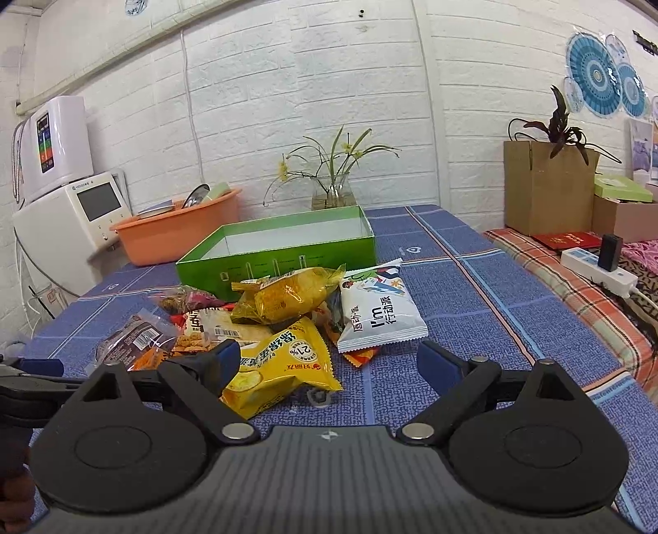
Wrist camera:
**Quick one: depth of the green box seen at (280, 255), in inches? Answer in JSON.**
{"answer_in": 15.4}

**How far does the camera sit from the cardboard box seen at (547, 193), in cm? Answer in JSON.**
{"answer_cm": 63.7}

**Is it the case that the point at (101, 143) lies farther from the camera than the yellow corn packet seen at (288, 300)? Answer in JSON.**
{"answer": true}

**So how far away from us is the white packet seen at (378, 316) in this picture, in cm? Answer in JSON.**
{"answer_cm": 27.0}

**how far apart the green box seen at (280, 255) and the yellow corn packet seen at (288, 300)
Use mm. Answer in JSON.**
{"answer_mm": 131}

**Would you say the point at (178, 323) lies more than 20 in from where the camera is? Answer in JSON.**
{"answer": false}

